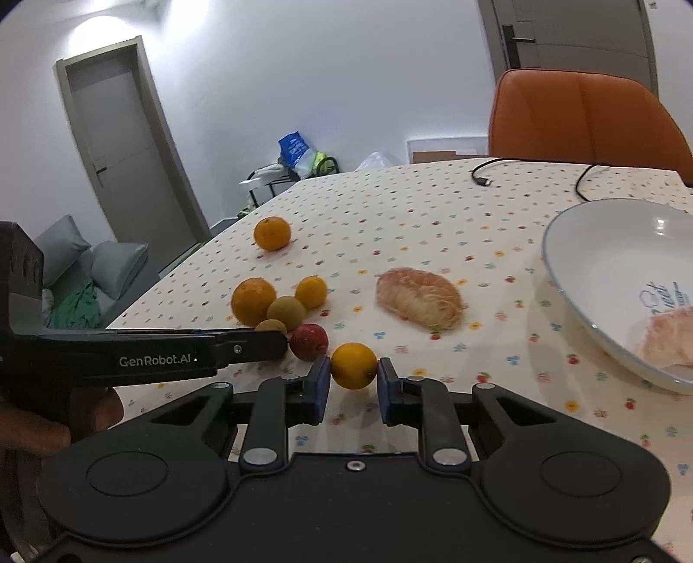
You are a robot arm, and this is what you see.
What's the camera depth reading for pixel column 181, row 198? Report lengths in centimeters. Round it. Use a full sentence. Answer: Pixel column 181, row 198 has a depth from the camera of 243 cm.
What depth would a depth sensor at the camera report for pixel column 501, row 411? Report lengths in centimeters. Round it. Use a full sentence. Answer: In this image, the depth of pixel column 501, row 411 is roughly 7 cm.
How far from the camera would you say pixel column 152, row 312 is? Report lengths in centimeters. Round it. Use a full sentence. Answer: The camera is separated from pixel column 152, row 312 by 32 cm.
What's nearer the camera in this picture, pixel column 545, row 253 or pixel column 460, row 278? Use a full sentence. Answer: Of pixel column 545, row 253 and pixel column 460, row 278, the lower depth value goes to pixel column 545, row 253.
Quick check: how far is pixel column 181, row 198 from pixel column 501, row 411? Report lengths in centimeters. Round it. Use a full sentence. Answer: Pixel column 181, row 198 and pixel column 501, row 411 are 293 cm apart.
